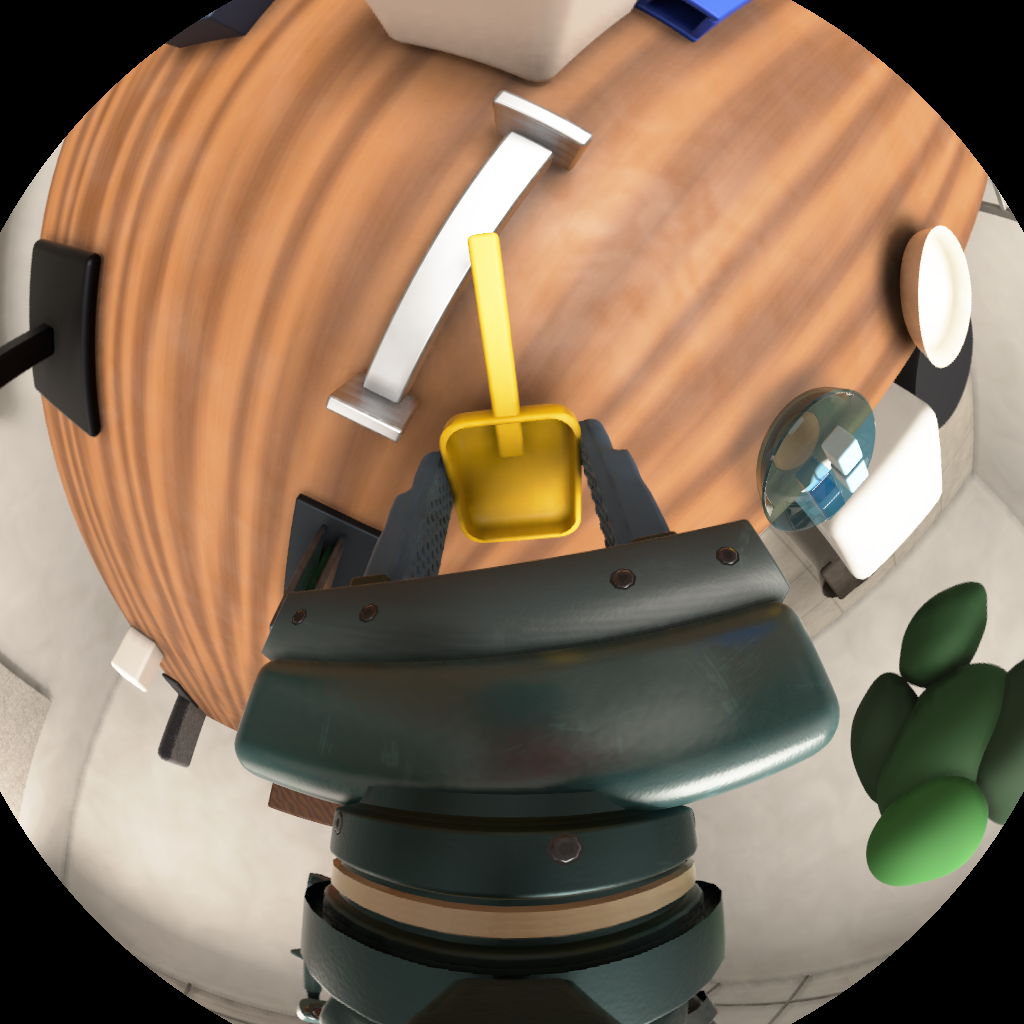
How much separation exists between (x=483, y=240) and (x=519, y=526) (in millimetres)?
123

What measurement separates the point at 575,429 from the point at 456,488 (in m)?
0.055

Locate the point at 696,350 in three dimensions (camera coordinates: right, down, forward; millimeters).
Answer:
(101, -88, 160)

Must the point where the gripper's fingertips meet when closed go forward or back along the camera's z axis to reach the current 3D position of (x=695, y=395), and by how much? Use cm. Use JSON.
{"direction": "forward", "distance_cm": 2.6}

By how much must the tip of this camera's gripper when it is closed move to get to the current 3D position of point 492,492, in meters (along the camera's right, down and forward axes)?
(-0.009, 0.016, 0.009)

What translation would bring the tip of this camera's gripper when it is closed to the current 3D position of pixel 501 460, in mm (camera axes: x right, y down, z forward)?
(-5, 3, -1)

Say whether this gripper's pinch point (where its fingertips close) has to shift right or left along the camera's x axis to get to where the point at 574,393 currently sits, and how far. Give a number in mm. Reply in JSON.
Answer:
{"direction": "right", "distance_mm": 33}

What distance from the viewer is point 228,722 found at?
906 millimetres

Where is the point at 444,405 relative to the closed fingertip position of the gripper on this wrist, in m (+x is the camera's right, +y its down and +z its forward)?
(-0.037, -0.033, 0.033)

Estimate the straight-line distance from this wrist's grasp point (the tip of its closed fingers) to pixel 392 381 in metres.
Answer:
0.068

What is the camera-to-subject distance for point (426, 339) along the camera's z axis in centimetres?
14.1

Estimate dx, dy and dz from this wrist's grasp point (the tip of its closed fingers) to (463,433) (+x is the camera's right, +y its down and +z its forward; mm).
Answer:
(-20, -7, -9)

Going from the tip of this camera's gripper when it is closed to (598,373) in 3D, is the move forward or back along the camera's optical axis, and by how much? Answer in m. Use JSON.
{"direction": "forward", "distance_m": 0.021}

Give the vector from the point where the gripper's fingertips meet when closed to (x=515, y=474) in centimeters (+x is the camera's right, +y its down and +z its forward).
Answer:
(0.1, 0.8, 0.3)

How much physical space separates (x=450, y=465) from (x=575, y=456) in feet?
0.164

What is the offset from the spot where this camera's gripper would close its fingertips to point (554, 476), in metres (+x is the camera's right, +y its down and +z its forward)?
(0.018, 0.009, 0.004)

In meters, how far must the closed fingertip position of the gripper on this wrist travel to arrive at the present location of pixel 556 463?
0.019

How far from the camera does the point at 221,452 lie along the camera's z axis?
0.641 feet

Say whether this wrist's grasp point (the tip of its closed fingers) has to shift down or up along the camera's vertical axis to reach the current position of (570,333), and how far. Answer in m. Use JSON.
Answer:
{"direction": "up", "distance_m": 0.065}

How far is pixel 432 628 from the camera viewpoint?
0.198 ft
